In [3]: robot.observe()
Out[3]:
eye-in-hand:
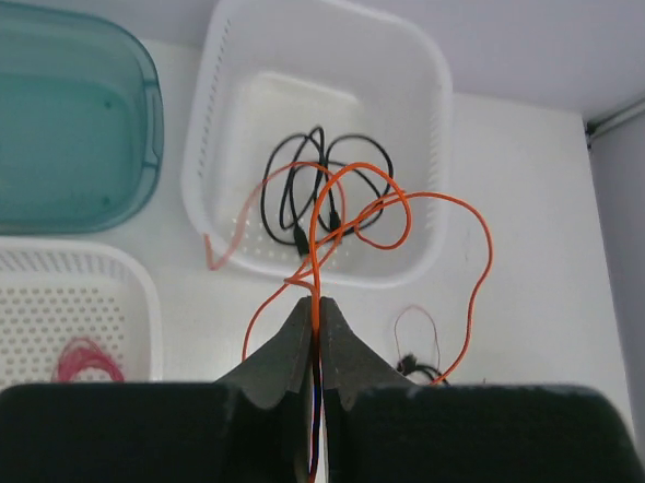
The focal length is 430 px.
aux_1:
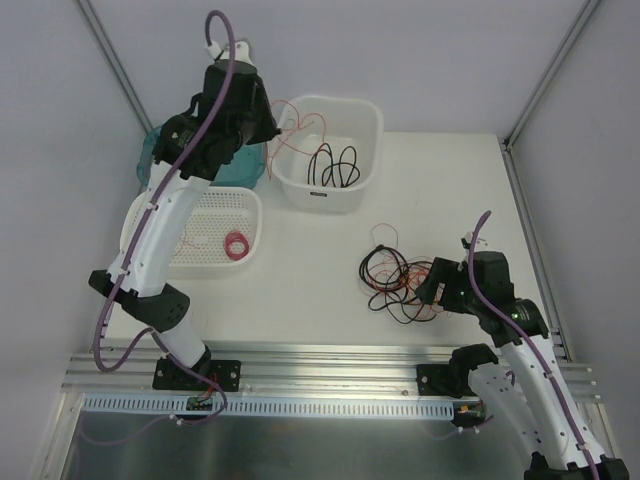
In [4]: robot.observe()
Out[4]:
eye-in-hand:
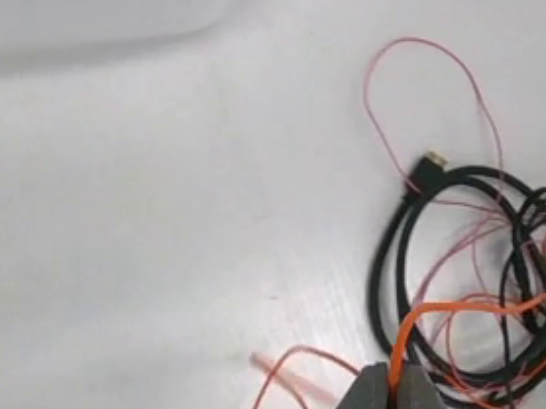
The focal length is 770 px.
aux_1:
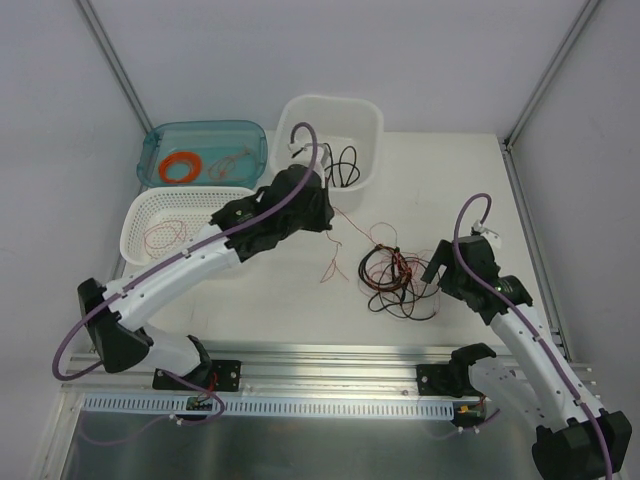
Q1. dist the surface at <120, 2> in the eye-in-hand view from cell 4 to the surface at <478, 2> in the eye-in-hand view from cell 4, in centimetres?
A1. Straight line: 22.0 centimetres.

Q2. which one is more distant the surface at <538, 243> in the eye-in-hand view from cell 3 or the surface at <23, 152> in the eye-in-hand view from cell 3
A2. The surface at <538, 243> in the eye-in-hand view from cell 3 is more distant.

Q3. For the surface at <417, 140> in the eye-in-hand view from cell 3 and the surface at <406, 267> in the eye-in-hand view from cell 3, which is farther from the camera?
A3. That's the surface at <417, 140> in the eye-in-hand view from cell 3.

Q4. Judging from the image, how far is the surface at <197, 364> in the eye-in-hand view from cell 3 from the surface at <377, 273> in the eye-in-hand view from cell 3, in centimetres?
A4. Around 24.2 centimetres.

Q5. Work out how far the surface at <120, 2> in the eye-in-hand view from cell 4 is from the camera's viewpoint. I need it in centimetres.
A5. Somewhere near 36.3 centimetres.

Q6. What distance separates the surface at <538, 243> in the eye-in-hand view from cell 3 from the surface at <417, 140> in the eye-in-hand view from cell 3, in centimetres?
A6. Approximately 31.7 centimetres.

